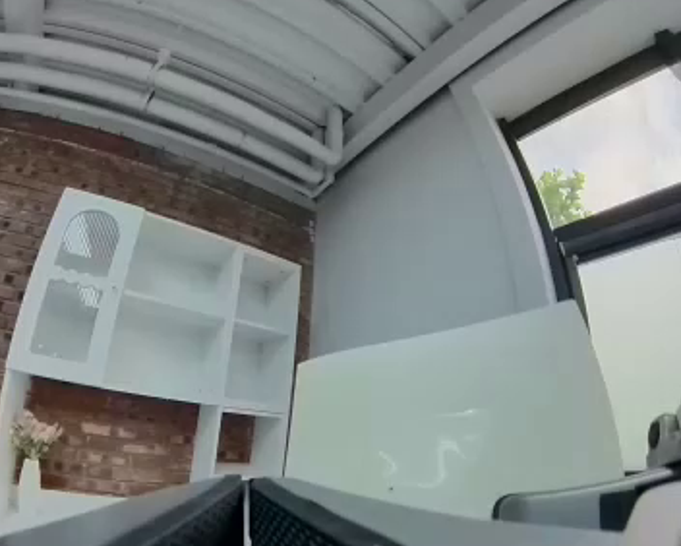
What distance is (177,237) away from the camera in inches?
41.65

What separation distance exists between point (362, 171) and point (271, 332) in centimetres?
123.6

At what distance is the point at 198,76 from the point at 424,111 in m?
1.279

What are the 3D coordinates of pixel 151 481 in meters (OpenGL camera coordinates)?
(-0.714, -0.825, -0.797)

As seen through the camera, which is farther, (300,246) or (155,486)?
(300,246)

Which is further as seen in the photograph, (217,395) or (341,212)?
(341,212)

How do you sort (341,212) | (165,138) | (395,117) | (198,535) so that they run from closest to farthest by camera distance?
(198,535)
(165,138)
(395,117)
(341,212)

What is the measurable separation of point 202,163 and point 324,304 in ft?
3.642

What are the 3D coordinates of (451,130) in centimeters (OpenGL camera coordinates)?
(57.5, 71.3, -149.4)

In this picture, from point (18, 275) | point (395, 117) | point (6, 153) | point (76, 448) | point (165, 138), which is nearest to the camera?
point (76, 448)

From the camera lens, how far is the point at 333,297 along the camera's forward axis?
1.690 m

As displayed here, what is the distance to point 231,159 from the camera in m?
1.563

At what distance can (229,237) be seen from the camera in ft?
5.039

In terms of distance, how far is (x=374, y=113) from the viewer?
5.634ft

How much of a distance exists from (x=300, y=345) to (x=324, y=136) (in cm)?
134.9

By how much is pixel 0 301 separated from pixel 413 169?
2.017 meters

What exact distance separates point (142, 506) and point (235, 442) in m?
1.306

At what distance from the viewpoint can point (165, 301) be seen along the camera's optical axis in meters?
0.863

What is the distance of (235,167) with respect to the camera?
69.33 inches

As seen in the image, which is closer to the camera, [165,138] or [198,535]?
[198,535]

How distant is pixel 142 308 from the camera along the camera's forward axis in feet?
2.928

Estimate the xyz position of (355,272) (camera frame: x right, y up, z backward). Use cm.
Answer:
(7.9, 0.6, -164.1)

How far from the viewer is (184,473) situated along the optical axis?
2.958 ft
